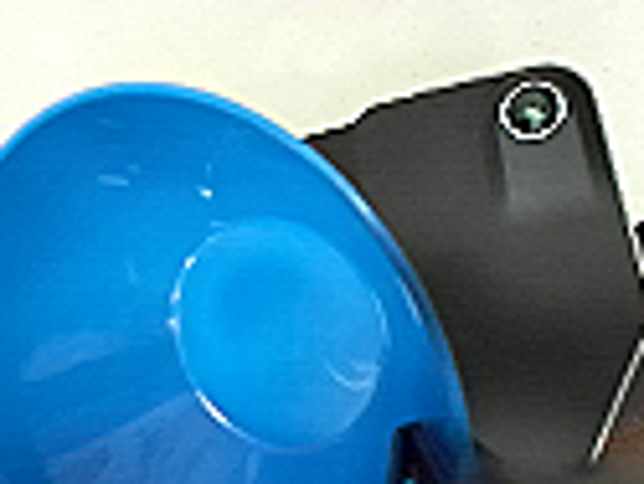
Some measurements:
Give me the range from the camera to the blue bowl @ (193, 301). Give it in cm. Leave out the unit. 20.0
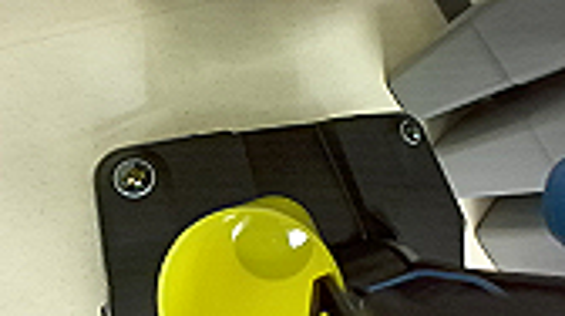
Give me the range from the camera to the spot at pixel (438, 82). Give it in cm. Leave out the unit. 91.6
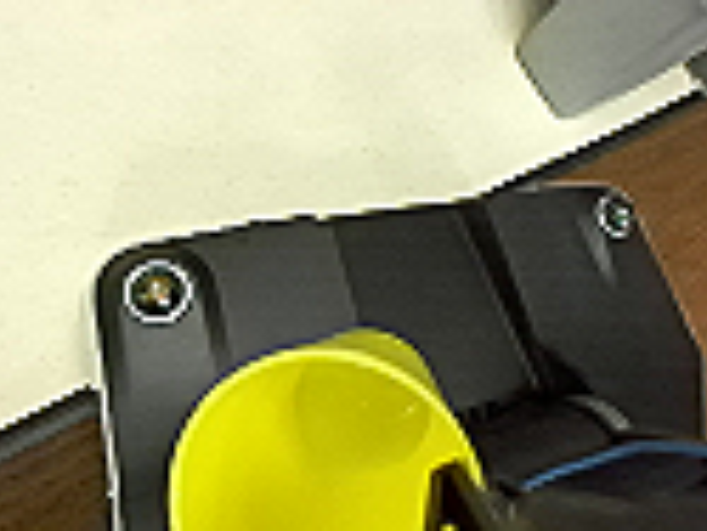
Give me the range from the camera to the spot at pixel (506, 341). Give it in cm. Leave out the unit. 56.7
